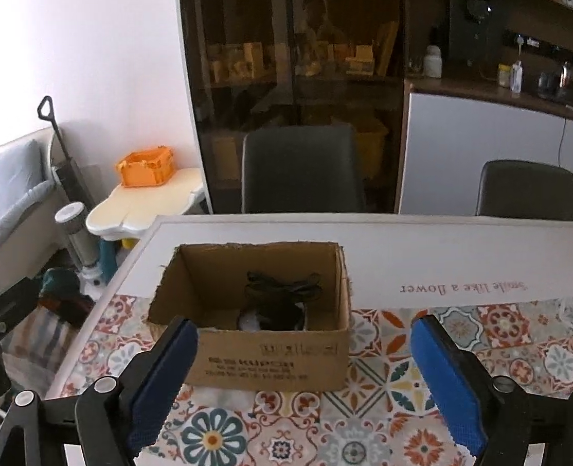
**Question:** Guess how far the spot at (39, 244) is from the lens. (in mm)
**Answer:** 1594 mm

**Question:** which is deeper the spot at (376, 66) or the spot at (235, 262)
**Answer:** the spot at (376, 66)

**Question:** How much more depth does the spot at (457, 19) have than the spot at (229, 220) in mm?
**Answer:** 234 mm

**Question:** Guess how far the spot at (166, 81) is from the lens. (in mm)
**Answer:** 1457 mm

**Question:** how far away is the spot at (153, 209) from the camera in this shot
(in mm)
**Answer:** 1369 mm

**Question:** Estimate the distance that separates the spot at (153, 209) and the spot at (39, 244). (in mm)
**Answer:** 1028 mm

